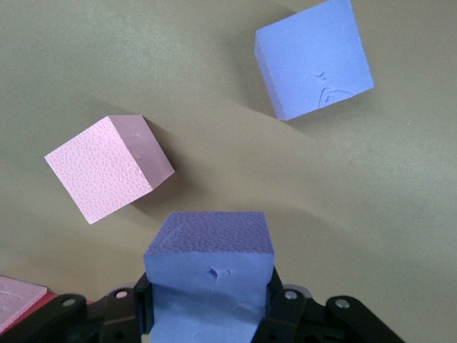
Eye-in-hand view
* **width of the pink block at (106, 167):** 0.08 m
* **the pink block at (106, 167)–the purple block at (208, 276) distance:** 0.12 m
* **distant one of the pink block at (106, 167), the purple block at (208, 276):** the pink block
